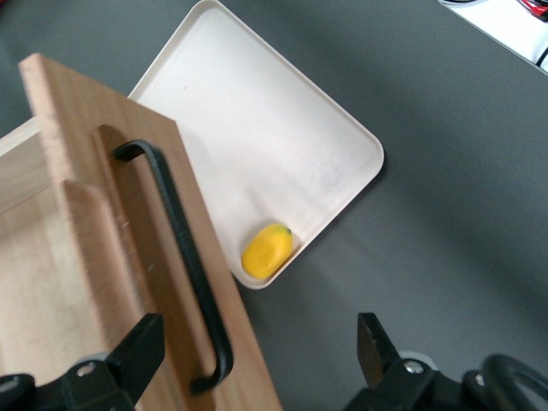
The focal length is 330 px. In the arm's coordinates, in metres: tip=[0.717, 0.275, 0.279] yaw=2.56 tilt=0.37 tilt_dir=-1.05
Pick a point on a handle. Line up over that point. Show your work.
Handle: pixel (185, 241)
Going straight down, the gripper lands at: (345, 252)
Offset right in the picture ≈ -0.057 m
Offset up in the picture ≈ 0.034 m
Picture right, in the arm's axes = (cos(yaw), sin(yaw)) = (cos(2.56), sin(2.56)) = (-0.836, 0.549)
Picture up, in the arm's axes = (-sin(yaw), cos(yaw)) = (-0.549, -0.836)
Move = offset right × picture right + offset up × picture up = -0.057 × (-0.836, 0.549) + 0.034 × (-0.549, -0.836) = (0.029, -0.060) m
Goal = tip + move = (0.717, 0.275) + (0.029, -0.060) = (0.746, 0.215) m
Length of the move = √(0.029² + (-0.060)²) = 0.067 m
Lined up to begin with (within 0.02 m)? 0.067 ≥ 0.02, so no
